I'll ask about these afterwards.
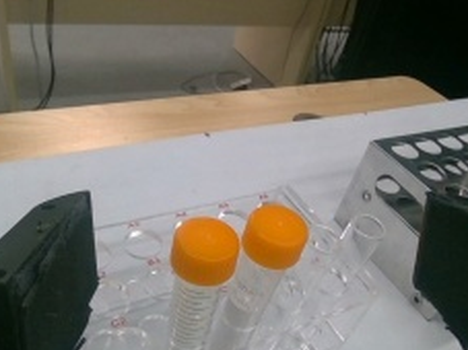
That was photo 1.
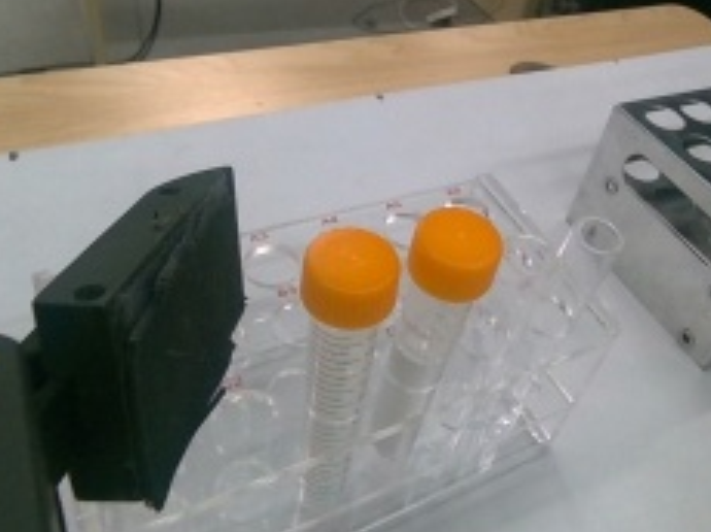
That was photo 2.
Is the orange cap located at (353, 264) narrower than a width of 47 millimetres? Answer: yes
